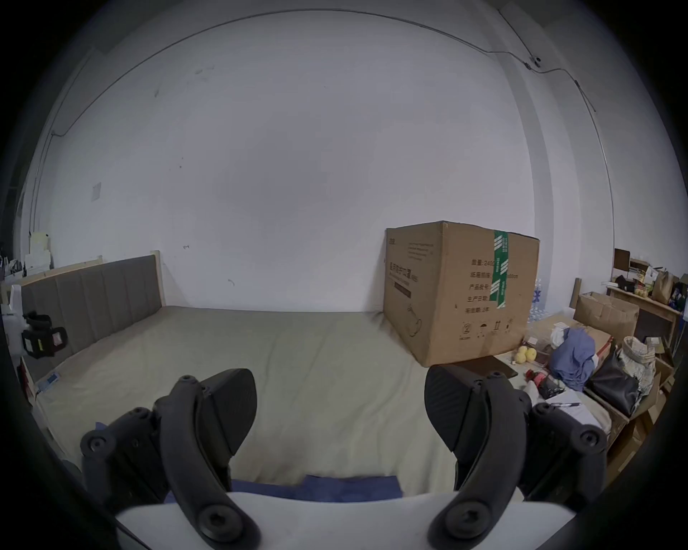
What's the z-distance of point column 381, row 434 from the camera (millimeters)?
about 361mm

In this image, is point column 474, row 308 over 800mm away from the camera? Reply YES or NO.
NO

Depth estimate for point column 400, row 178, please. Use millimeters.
about 1073mm

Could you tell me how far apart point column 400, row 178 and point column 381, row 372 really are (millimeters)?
about 1019mm

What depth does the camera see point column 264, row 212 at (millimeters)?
about 1048mm

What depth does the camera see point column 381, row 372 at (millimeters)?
about 605mm

